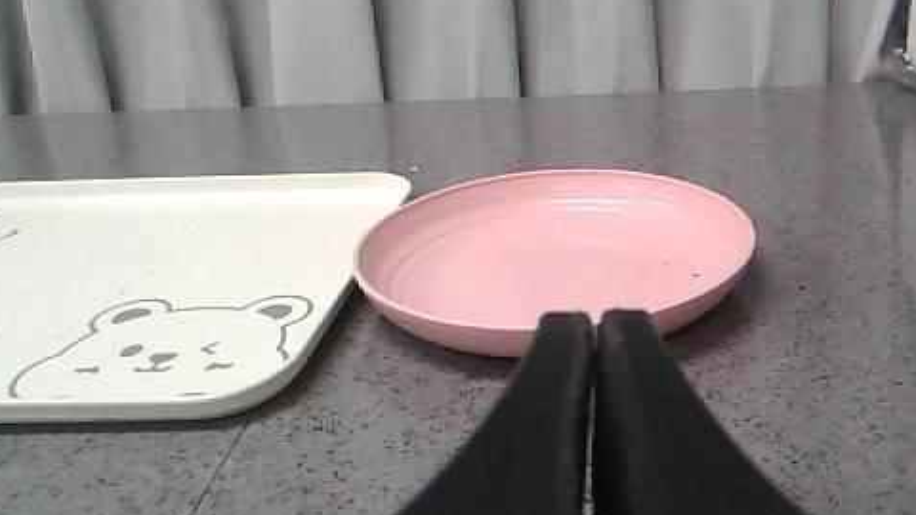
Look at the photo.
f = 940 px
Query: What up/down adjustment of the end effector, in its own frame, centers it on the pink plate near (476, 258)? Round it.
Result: 0.16 m down
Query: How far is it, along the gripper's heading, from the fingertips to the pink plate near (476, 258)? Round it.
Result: 0.34 m
